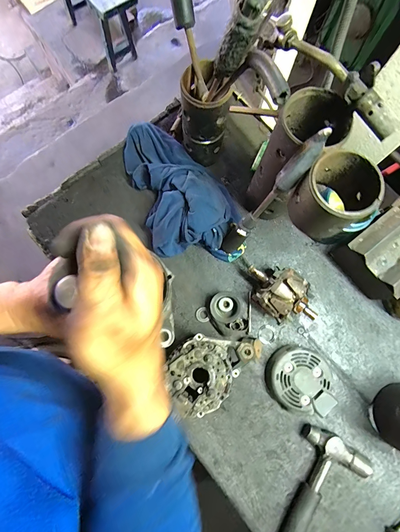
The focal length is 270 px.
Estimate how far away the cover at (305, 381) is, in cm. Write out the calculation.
Edges: (265, 377), (332, 377)
Actual size across the view ~ 11.9 cm
Size in pixels = 332 - 265 = 67 px
Distance = focal length * actual size / size in pixels = 270 * 11.9 / 67 = 48.0 cm
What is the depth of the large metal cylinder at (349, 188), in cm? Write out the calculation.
Edges: (368, 159), (308, 237)
Actual size across the view ~ 12.8 cm
Size in pixels = sqrt((368 - 308)**2 + (237 - 159)**2) = 98 px
Distance = focal length * actual size / size in pixels = 270 * 12.8 / 98 = 35.3 cm
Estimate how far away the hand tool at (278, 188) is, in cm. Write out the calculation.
Edges: (331, 127), (225, 250)
Actual size across the view ~ 24.4 cm
Size in pixels = sqrt((331 - 225)**2 + (250 - 127)**2) = 162 px
Distance = focal length * actual size / size in pixels = 270 * 24.4 / 162 = 40.7 cm
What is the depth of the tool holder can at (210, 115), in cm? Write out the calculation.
Edges: (206, 59), (206, 166)
Actual size across the view ~ 19.2 cm
Size in pixels = 166 - 59 = 107 px
Distance = focal length * actual size / size in pixels = 270 * 19.2 / 107 = 48.4 cm
